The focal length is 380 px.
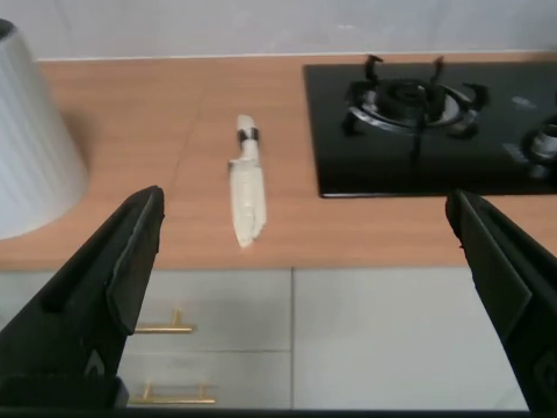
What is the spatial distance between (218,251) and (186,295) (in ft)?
0.308

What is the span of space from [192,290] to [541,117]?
2.048ft

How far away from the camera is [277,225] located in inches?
17.69

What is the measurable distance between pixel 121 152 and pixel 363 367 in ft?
1.798

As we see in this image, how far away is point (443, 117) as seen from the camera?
621 millimetres

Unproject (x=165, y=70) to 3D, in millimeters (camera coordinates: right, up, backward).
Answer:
(-232, 284, -779)

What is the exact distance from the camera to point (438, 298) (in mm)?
495

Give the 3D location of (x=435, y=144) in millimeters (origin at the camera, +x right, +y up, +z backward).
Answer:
(237, 97, -574)

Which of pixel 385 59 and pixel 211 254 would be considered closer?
pixel 211 254

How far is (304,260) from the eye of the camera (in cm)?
41.7

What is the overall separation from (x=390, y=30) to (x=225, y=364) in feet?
2.481

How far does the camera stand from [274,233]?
1.444 ft

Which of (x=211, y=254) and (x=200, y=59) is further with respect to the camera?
(x=200, y=59)

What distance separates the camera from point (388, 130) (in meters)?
0.599

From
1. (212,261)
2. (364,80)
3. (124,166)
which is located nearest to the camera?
(212,261)

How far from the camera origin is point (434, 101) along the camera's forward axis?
640mm

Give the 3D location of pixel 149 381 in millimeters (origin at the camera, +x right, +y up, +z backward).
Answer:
(-233, -310, -684)

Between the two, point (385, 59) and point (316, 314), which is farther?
point (385, 59)

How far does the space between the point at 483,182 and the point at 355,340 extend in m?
0.299

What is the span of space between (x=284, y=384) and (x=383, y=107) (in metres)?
0.538

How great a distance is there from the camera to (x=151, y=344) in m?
0.574

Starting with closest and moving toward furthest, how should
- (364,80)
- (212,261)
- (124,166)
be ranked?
(212,261), (124,166), (364,80)

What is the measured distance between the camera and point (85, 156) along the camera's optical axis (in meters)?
0.553
